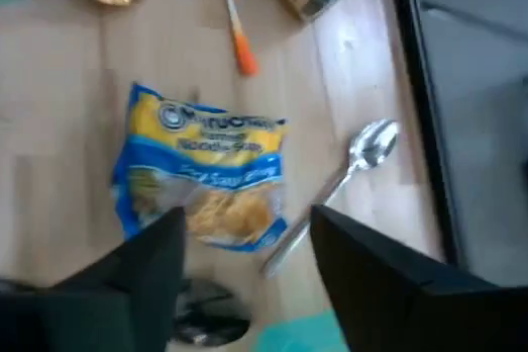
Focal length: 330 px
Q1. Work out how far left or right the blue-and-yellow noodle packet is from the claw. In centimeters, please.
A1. 2.6 centimeters to the left

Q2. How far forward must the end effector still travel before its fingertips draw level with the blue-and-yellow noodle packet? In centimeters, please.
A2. 10.6 centimeters

